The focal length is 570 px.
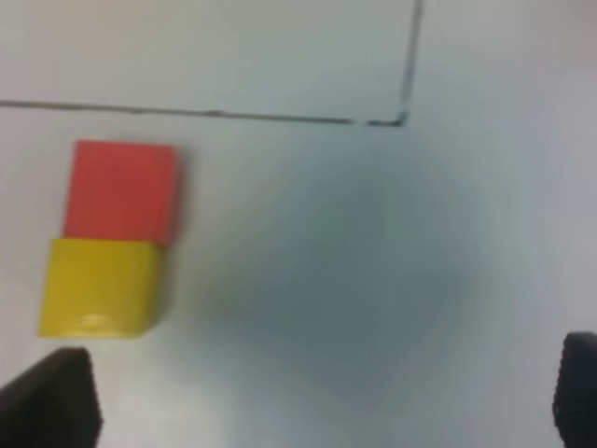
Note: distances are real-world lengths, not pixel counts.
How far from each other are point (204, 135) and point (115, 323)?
0.100 m

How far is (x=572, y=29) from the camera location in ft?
1.005

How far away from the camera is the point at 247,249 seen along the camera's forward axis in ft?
0.901

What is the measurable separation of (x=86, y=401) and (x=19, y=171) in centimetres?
19.1

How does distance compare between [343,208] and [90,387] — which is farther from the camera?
[343,208]

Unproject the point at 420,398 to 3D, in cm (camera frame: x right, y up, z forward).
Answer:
(5.6, -8.1, 26.8)

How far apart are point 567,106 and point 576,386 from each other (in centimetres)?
22.6

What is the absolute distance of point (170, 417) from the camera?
0.260 meters

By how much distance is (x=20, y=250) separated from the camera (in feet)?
0.879

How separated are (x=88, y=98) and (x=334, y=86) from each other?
122 millimetres

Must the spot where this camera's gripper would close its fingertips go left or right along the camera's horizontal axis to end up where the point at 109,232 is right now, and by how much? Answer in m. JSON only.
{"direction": "left", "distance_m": 0.084}

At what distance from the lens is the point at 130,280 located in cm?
23.7

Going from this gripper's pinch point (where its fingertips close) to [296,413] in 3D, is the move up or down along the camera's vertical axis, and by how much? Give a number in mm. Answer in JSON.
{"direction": "down", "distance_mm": 57}

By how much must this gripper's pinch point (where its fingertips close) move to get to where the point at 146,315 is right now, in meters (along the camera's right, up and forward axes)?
(-0.068, -0.008, 0.122)

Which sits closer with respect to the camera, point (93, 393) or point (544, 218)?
point (93, 393)

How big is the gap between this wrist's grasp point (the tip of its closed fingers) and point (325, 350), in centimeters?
15.5

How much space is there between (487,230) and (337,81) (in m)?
0.106

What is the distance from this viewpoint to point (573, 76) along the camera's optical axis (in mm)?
302

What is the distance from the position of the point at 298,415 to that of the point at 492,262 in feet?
0.391

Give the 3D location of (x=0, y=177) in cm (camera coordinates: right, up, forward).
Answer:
(-14.2, 2.2, 27.2)

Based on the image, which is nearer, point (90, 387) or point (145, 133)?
point (90, 387)

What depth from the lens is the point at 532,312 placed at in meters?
0.277

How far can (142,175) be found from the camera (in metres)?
0.251

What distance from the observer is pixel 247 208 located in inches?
10.89

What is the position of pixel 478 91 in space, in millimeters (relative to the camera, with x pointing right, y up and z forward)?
(91, 69, 294)
